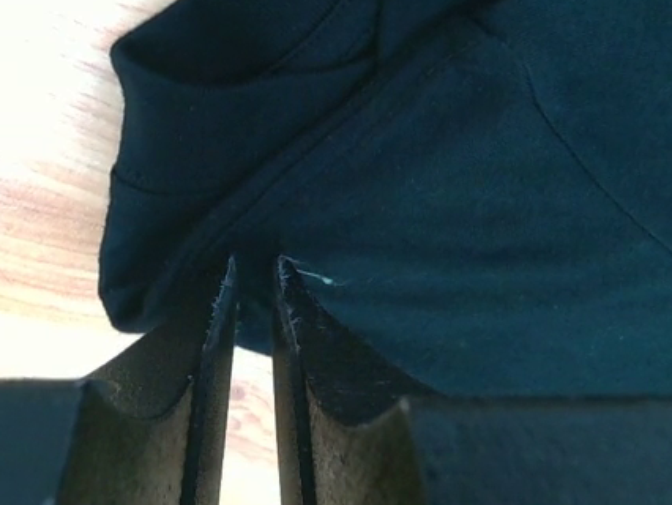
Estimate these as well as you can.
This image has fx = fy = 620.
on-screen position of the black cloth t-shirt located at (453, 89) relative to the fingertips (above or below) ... above
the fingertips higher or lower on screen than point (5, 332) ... higher
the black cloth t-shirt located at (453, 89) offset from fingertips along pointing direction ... 1.0 in
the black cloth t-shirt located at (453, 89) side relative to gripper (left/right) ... right
